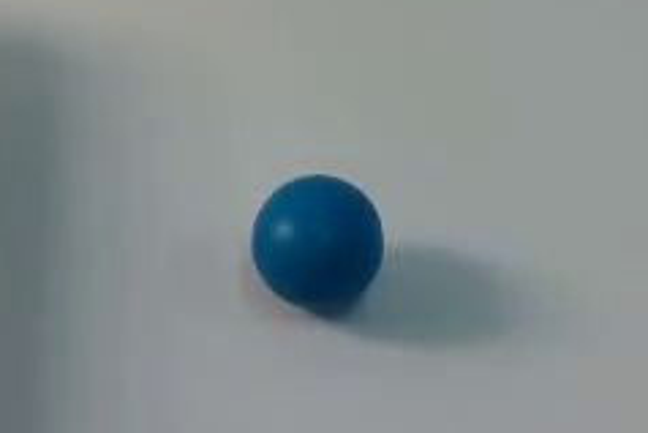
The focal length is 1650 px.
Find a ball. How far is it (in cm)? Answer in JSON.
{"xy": [317, 241], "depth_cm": 52.4}
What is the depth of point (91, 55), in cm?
64.0
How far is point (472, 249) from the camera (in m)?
0.575
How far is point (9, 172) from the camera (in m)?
0.590
